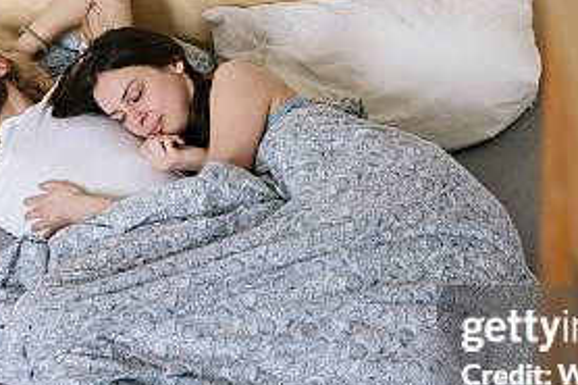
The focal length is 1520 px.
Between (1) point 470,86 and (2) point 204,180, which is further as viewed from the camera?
(1) point 470,86

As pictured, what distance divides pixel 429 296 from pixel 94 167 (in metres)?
0.69

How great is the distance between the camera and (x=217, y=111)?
2.36m

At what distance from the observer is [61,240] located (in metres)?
2.25

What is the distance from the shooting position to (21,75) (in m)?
2.68

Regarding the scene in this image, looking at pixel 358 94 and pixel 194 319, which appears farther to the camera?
pixel 358 94

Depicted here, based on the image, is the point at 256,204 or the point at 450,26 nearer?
the point at 256,204

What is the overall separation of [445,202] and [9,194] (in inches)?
30.3

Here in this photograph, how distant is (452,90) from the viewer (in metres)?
2.64

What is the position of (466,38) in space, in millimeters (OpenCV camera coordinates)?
(315, -273, 2692)

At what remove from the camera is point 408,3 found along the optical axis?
2757mm

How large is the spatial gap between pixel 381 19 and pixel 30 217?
0.74 meters

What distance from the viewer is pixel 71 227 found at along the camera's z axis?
2257 millimetres

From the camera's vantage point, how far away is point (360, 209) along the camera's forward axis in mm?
2090

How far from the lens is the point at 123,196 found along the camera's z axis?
2.40 m

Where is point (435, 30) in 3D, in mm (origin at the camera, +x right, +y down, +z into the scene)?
(261, -289, 2703)

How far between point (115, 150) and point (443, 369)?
77cm

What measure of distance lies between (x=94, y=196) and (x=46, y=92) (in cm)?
35

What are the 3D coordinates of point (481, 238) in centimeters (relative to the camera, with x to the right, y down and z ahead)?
(26, 6, 208)

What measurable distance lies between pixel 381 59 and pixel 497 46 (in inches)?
8.2

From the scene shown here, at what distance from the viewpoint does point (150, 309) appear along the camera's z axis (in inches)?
79.9
